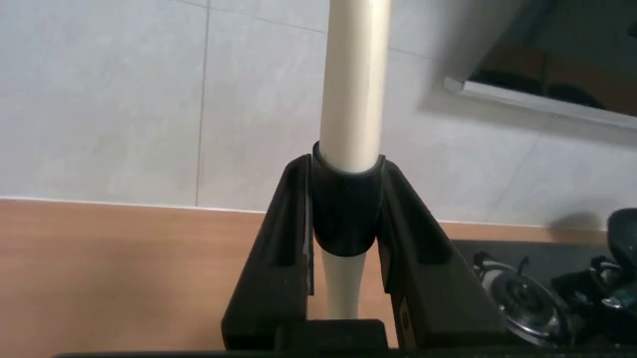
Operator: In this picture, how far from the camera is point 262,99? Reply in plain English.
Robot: Close to 60.7 cm.
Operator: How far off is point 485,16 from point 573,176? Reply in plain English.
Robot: I'd say 58.9 cm.
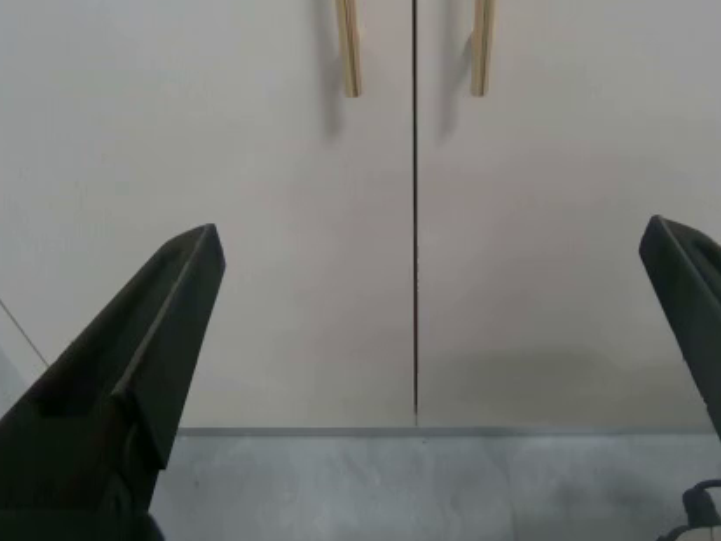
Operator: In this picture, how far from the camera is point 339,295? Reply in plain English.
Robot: Close to 53.9 cm.
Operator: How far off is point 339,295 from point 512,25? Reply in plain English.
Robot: I'd say 28.6 cm.
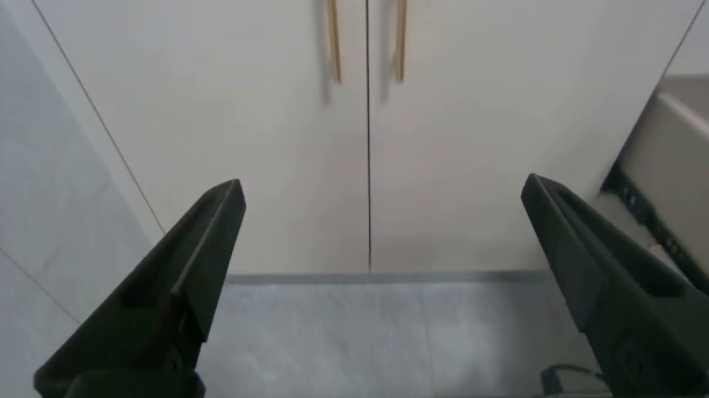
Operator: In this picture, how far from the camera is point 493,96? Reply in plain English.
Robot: Close to 53.9 cm.
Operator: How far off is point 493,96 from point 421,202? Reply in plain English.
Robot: I'd say 22.9 cm.
